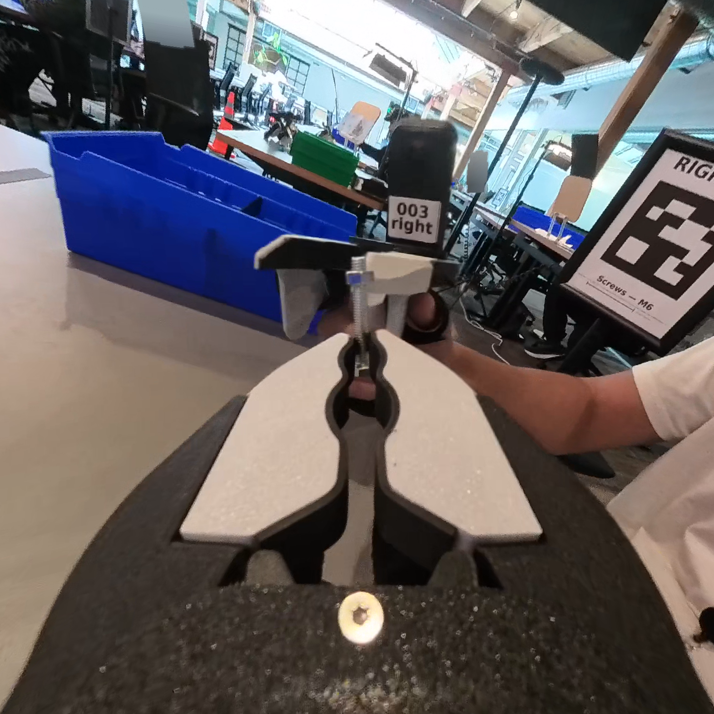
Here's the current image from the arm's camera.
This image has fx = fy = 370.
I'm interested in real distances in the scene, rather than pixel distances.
Between the spot at (592, 273) and the spot at (555, 342), the distance is 100.1 inches.
The spot at (378, 310) lies at roughly 8.8 inches from the camera.
The spot at (592, 273) appears at a camera distance of 28.4 inches.
